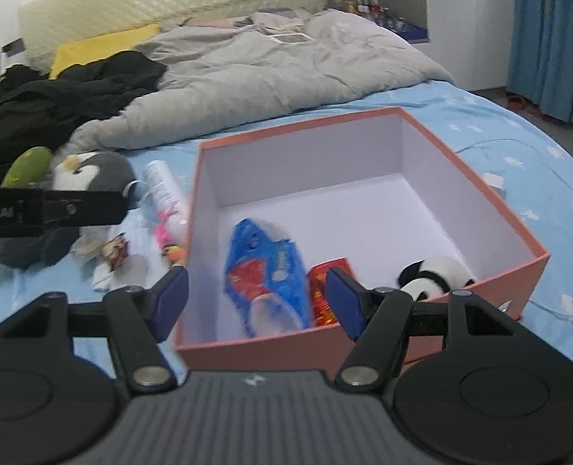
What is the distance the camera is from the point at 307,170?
0.531m

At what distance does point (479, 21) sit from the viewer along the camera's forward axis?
1567 mm

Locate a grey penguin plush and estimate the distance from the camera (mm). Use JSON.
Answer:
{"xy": [93, 176], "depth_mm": 497}

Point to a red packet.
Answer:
(318,280)

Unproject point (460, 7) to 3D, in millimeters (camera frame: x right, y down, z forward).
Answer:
(1001, -1189, 1495)

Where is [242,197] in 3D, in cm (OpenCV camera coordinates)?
(-6.8, -5.4, 54.2)

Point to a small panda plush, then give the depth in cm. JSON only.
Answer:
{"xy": [433, 276], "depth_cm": 32.1}

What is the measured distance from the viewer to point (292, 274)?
1.211 ft

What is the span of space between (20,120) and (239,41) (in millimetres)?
711

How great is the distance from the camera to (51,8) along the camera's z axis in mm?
1373

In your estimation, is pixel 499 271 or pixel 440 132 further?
pixel 440 132

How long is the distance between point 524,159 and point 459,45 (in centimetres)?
154.1

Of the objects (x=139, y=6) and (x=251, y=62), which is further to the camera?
(x=139, y=6)

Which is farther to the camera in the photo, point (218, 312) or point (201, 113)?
point (201, 113)

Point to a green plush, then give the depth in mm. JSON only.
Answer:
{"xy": [27, 171], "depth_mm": 444}

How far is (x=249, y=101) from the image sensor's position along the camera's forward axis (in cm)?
70.7

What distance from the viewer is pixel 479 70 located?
1.786 m

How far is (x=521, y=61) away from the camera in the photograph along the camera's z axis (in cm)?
171.4

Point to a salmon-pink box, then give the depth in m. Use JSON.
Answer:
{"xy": [486, 190], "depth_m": 0.315}

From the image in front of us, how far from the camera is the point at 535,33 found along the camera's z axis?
150.2 centimetres

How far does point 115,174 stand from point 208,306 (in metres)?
0.311

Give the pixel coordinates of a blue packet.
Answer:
(266, 276)

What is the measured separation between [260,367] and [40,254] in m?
0.433
